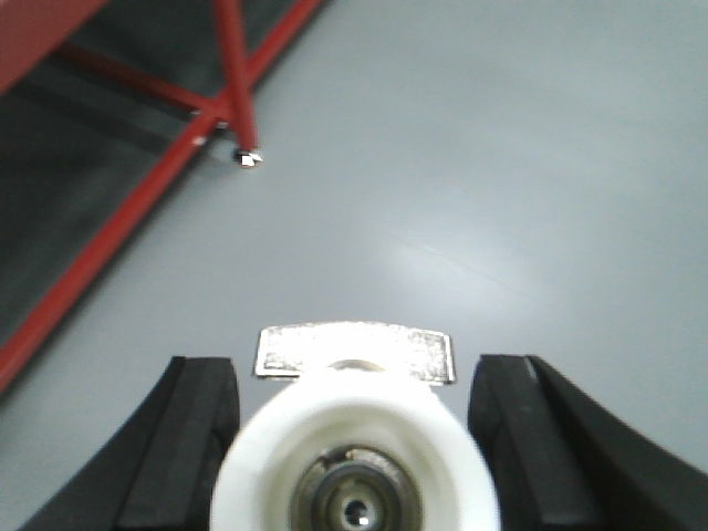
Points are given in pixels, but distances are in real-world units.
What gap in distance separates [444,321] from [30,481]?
91.4 cm

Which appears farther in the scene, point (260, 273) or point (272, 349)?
point (260, 273)

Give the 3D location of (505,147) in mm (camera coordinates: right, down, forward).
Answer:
(427, -285, 1541)

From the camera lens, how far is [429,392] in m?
0.11

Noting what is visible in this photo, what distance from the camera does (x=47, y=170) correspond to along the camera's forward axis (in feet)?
4.58

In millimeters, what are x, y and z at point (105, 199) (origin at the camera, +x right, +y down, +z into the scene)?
(-632, -124, 1389)

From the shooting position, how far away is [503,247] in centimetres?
138.9

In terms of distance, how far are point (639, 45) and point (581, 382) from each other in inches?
46.71

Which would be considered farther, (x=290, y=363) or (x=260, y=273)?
(x=260, y=273)

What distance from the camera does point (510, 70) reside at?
1701 mm

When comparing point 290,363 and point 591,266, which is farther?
point 591,266

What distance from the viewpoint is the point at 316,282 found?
51.71 inches

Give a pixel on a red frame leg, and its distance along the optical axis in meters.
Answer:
[238,111], 1.322 meters

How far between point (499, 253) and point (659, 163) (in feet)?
1.92

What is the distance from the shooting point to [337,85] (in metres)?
1.64

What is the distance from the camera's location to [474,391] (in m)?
0.12

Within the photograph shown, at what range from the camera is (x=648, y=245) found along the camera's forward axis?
141.5 cm

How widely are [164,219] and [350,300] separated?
1.697ft
